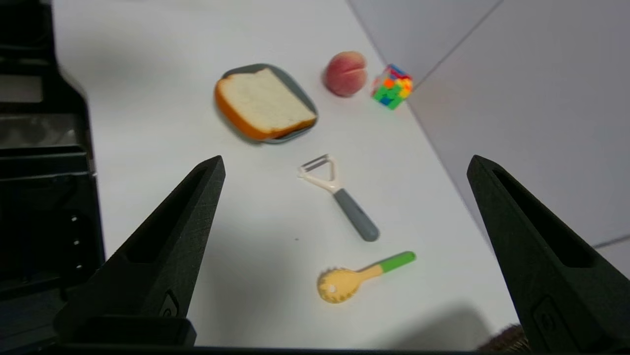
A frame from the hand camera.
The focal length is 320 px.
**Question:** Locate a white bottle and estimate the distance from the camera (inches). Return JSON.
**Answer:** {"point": null, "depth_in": null}

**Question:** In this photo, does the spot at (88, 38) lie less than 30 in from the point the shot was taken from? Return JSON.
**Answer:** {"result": true}

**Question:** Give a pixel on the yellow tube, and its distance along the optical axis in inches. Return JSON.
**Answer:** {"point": null, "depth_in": null}

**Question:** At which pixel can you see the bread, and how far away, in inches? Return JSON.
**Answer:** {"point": [263, 100], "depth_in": 17.6}

